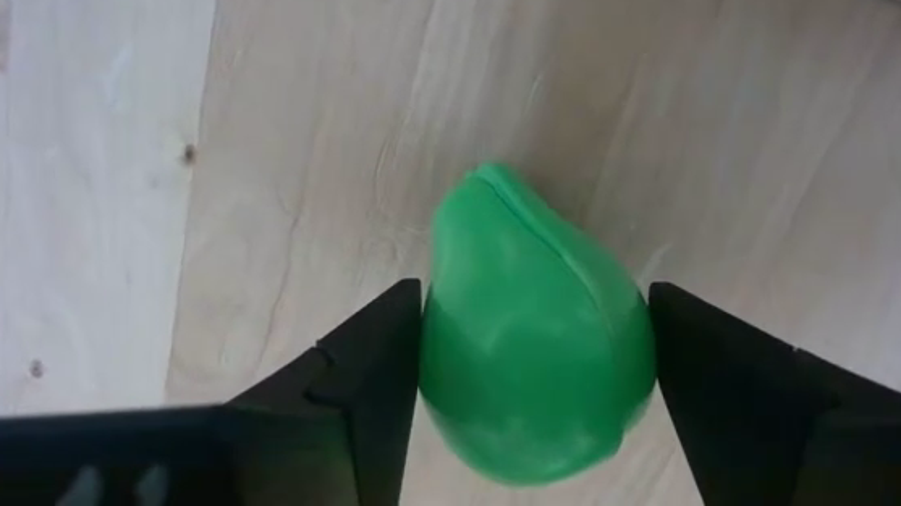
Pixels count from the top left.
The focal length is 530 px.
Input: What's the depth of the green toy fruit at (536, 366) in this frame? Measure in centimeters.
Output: 8.8 cm
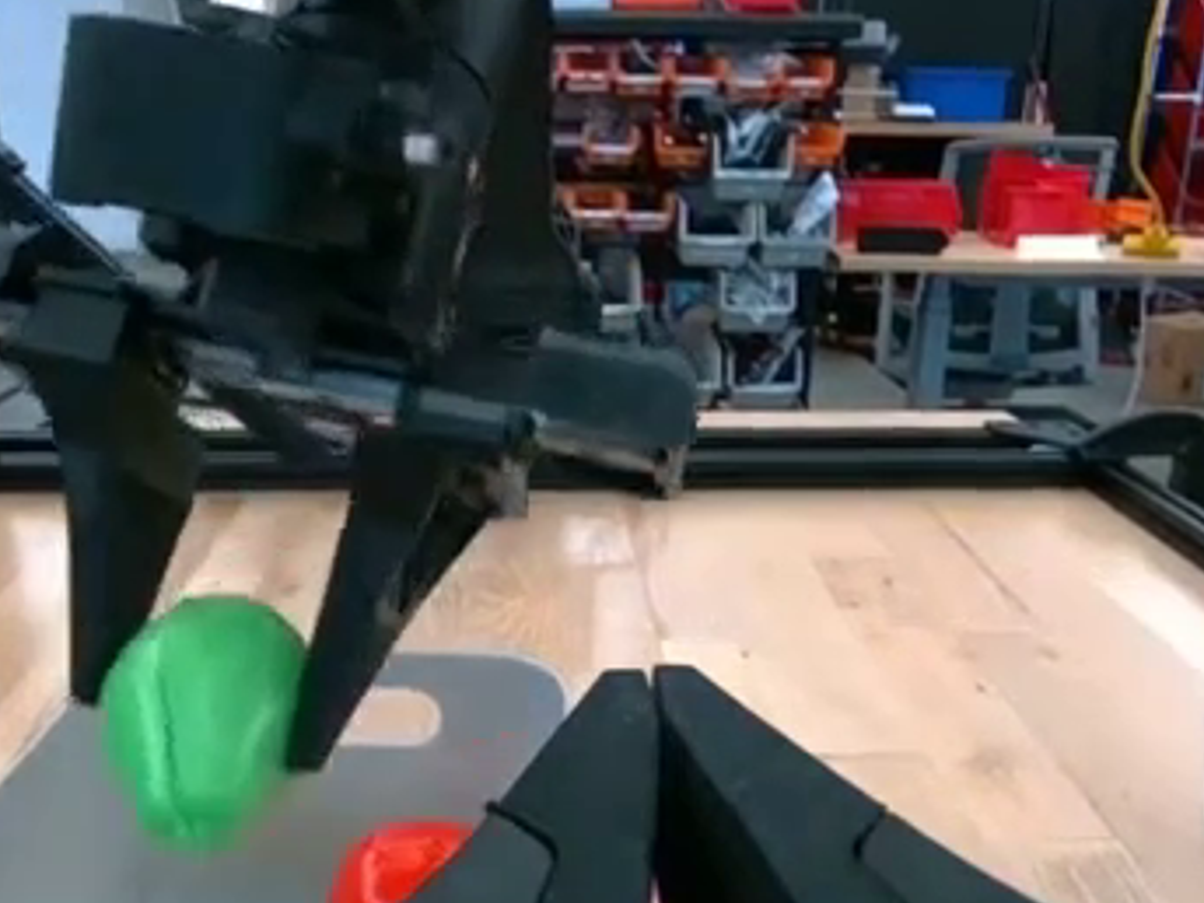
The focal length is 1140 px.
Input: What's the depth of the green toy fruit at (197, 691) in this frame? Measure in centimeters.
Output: 22.6 cm
